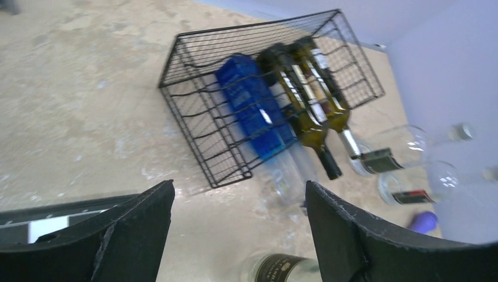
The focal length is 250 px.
Question: Quick check: width of the blue bottle seen at (266, 129)? Use a full sentence.
Answer: A grasp on the blue bottle seen at (266, 129) requires a jaw opening of about 7.6 cm.

Question: So how long's the blue bottle seen at (266, 129)? Use a full sentence.
Answer: The longest measurement of the blue bottle seen at (266, 129) is around 18.2 cm.

Question: Which has the lower depth value, the brown label seen at (277, 267) or the wine bottle seen at (400, 146)? Use a full sentence.
Answer: For the brown label seen at (277, 267) versus the wine bottle seen at (400, 146), closer to the camera is the brown label.

